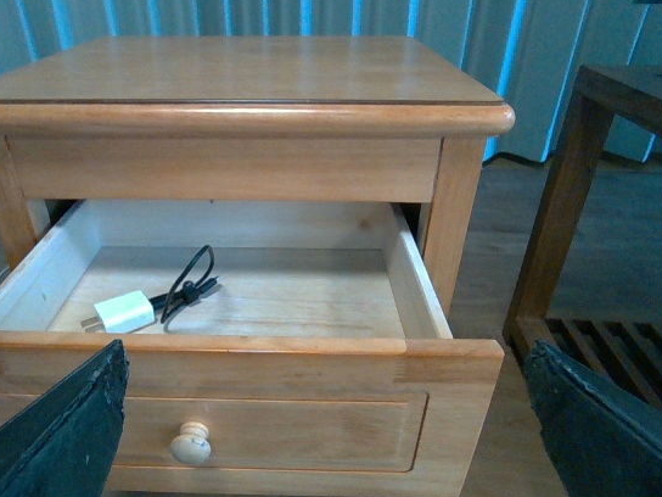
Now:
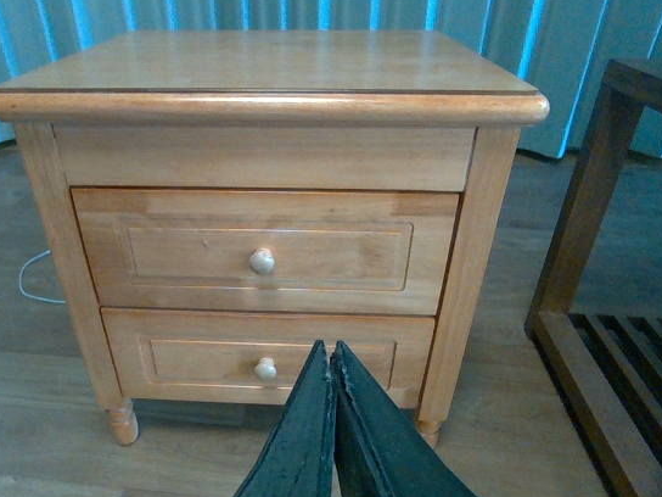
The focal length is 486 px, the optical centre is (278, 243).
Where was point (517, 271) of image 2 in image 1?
[497, 275]
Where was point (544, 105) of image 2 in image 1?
[509, 115]
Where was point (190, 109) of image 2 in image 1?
[148, 120]
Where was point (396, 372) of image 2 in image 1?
hidden
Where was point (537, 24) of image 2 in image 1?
[518, 29]
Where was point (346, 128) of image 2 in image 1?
[308, 139]
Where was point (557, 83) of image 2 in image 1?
[539, 89]
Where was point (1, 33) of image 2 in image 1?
out of view
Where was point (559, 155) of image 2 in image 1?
[542, 158]
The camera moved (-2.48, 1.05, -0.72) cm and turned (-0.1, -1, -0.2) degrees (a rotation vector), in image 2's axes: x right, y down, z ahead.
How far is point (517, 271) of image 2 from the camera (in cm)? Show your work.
In image 1: (497, 275)
Lens distortion: small
Without the rotation = (497, 275) rotated by (0.1, 1, 0.2) degrees = (507, 275)
Shift in x = 507 − 517 = -10 px
Pixels from centre = 507 − 278 = 229 px
Depth = (focal length × move right − pixels from centre × move ahead) / shift = (486 × (-2.48) − 229 × (-0.72)) / (-10) = (-1205.28 − (-164.88)) / (-10) = -1040.4 / (-10) = 104.0 cm
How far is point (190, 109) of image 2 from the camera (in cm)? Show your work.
In image 1: (148, 120)
Lens distortion: small
Without the rotation = (148, 120) rotated by (0.1, 1, 0.2) degrees = (157, 119)
Shift in x = 157 − 190 = -33 px
Pixels from centre = 157 − 278 = -121 px
Depth = (focal length × move right − pixels from centre × move ahead) / shift = (486 × (-2.48) − (-121) × (-0.72)) / (-33) = (-1205.28 − 87.12) / (-33) = -1292.4 / (-33) = 39.2 cm
